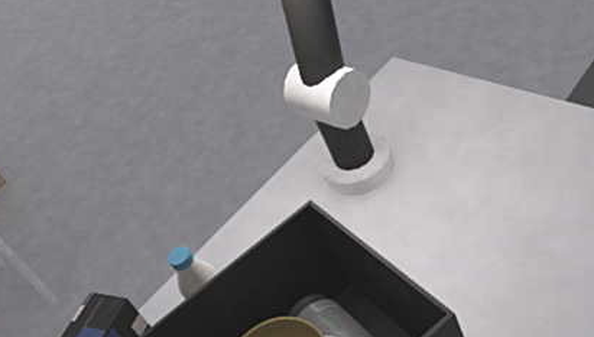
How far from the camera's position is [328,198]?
1192 millimetres

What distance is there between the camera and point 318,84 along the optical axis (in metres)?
1.064

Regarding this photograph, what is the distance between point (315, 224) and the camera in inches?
38.05

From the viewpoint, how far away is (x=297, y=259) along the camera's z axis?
0.974 meters

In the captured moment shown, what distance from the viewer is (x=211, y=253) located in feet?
3.935

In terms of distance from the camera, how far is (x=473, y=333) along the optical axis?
933mm

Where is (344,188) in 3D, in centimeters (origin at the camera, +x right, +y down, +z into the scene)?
(7.2, 3.1, 116.6)

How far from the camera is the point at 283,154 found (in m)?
2.781

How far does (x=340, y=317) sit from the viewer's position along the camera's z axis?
0.929 meters

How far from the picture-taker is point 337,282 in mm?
1034
